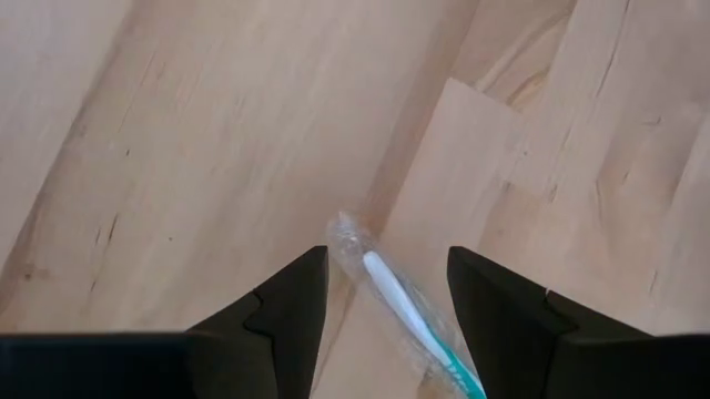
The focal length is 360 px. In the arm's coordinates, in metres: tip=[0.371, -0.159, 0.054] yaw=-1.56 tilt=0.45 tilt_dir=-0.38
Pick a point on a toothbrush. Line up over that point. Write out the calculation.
Toothbrush: pixel (388, 284)
Where the gripper would land: (358, 252)
Error right in the picture ≈ 0.013 m
Error up in the picture ≈ -0.014 m
Picture right, in the arm's axes = (cos(yaw), sin(yaw)) = (cos(-1.56), sin(-1.56)) = (0.011, -1.000)
Picture up, in the arm's axes = (-sin(yaw), cos(yaw)) = (1.000, 0.011)
Move = error right · picture right + error up · picture up = 0.013 · (0.011, -1.000) + (-0.014) · (1.000, 0.011) = (-0.014, -0.013) m
Target = tip + move = (0.371, -0.159) + (-0.014, -0.013) = (0.357, -0.172) m
Distance to move = √((-0.014)² + (-0.013)²) = 0.019 m
Lined up before moving (within 0.02 m)? 0.019 < 0.02, so yes
